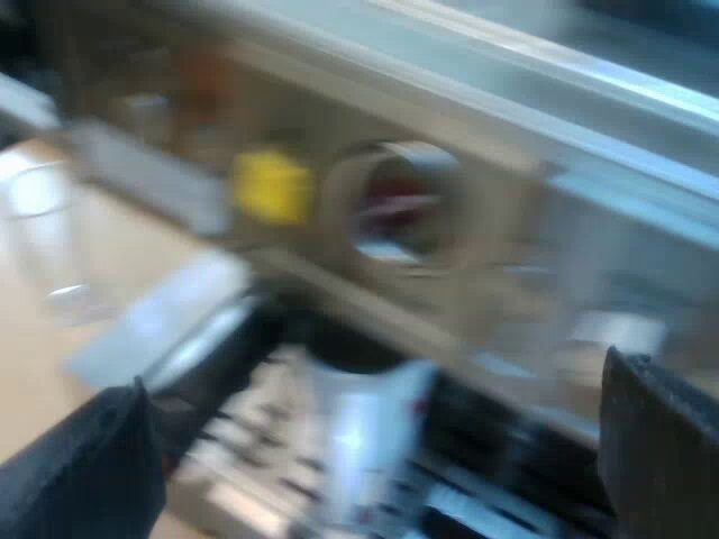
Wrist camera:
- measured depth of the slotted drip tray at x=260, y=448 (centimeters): 39.9
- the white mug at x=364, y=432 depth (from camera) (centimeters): 38.2
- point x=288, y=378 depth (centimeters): 43.4
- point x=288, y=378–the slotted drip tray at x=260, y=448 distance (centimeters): 5.1
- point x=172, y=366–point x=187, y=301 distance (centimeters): 6.0
